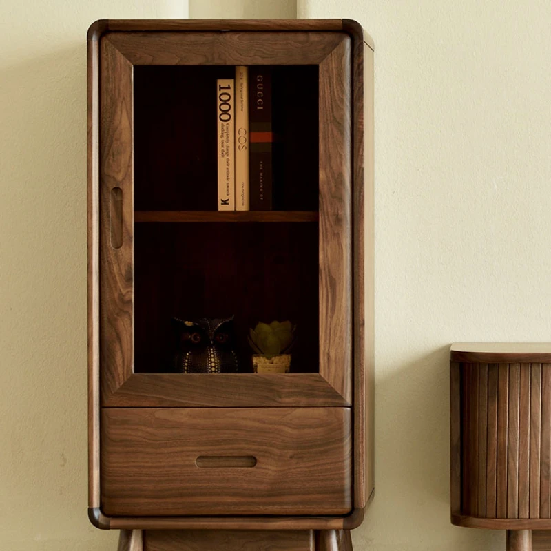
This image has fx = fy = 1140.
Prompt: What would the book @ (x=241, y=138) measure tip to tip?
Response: 0.28 m, roughly.

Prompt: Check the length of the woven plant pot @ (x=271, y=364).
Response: It comes to about 0.07 m.

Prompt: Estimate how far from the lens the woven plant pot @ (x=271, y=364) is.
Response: That's 2.14 m.

